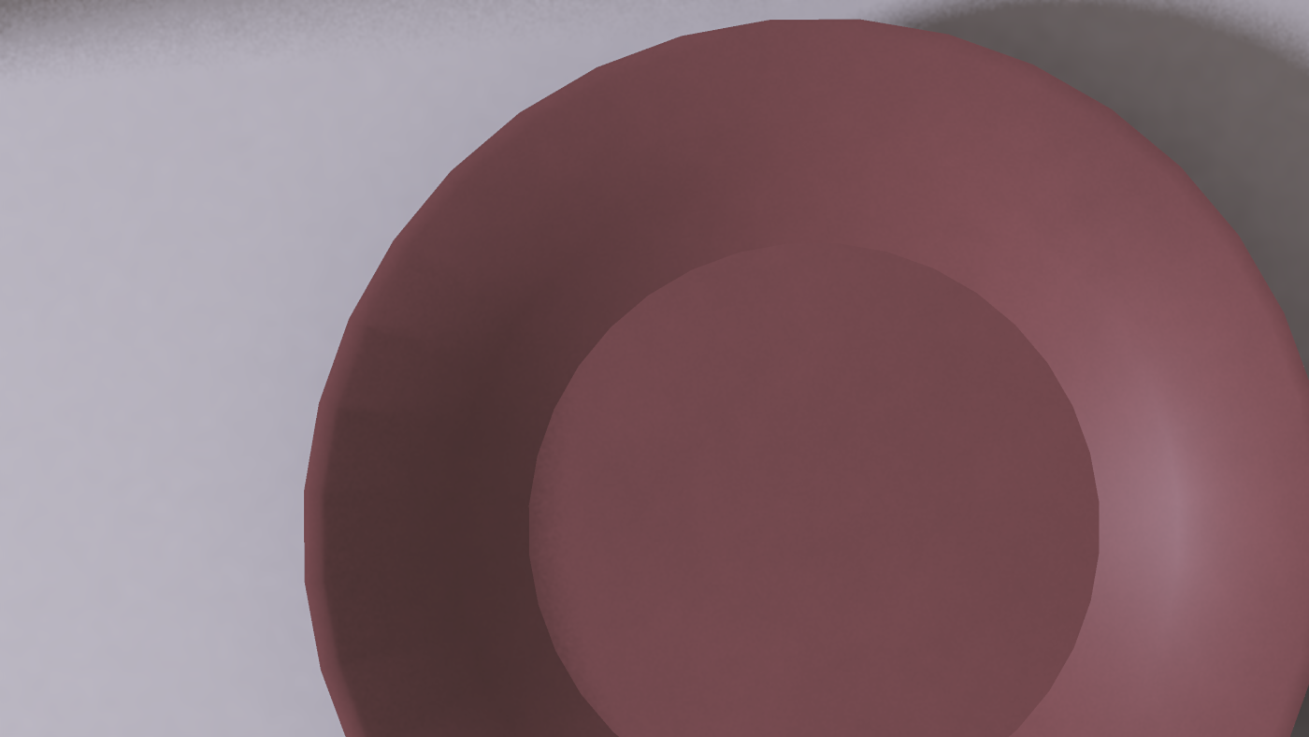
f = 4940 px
what depth is pixel (1095, 59) at
89.7 cm.

Report the depth value at pixel (826, 40).
87.4 cm.

What's the z-distance of pixel (885, 174) from the camera?
88.8 cm.

